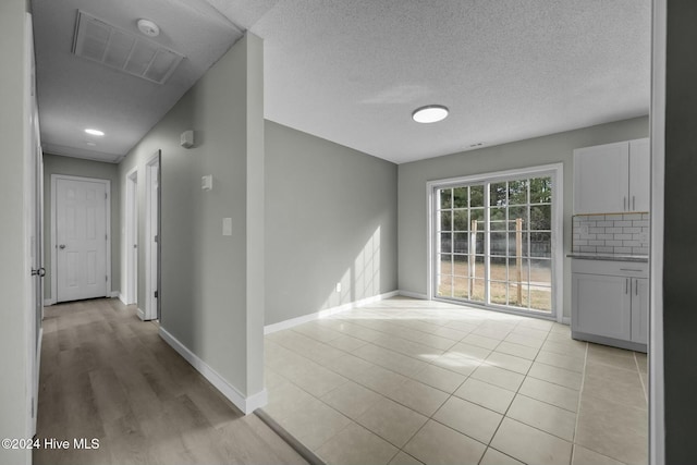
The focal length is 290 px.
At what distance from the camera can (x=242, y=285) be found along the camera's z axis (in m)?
1.89

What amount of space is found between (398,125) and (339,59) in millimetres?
1476

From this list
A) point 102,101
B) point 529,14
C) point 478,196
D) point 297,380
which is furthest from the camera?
point 478,196

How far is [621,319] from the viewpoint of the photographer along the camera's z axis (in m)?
2.87

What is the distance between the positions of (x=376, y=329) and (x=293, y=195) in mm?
1929

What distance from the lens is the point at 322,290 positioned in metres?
3.96

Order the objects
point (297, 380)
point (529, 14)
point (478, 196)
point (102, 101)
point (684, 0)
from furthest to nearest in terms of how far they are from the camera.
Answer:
point (478, 196), point (102, 101), point (297, 380), point (529, 14), point (684, 0)

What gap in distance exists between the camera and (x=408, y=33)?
1.89 meters

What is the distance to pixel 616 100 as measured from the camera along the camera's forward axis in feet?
9.20

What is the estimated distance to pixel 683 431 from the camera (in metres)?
0.46

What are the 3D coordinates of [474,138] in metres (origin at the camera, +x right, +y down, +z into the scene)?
(1.71, -1.27, 3.91)

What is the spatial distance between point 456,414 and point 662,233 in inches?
69.0

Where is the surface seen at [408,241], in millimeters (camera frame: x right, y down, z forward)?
(1090, 157, 5191)

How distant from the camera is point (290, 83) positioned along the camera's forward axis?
254 cm

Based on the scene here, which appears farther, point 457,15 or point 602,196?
point 602,196

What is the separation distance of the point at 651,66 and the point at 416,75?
1997mm

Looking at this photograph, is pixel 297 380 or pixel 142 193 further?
pixel 142 193

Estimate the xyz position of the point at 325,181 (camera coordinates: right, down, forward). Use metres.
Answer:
(-0.33, -0.72, 4.02)

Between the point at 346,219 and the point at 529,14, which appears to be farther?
the point at 346,219

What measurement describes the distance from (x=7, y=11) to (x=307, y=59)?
155 centimetres

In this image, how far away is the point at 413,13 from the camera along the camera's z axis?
1.73 m

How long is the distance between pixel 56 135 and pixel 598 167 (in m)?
6.63

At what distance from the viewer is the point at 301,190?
3.71 meters
